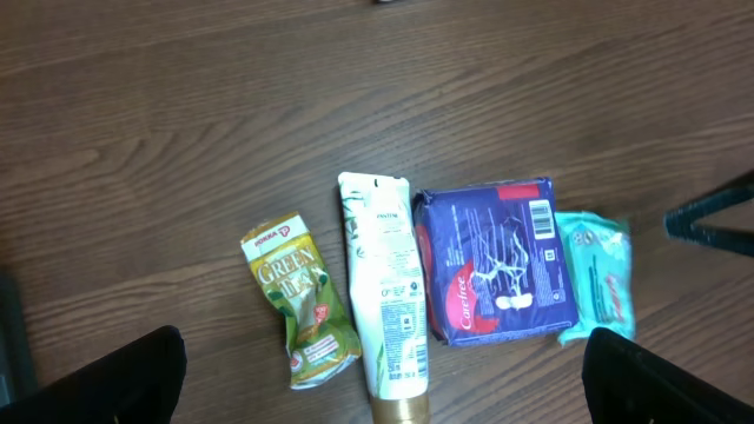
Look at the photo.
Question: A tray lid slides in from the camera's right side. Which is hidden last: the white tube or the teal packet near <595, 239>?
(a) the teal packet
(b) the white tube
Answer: (b)

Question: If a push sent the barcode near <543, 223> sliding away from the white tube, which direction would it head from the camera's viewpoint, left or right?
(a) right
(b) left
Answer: (a)

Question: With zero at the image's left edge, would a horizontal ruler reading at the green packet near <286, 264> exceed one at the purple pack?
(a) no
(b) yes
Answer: (a)

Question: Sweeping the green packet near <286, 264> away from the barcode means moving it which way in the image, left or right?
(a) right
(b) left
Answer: (b)

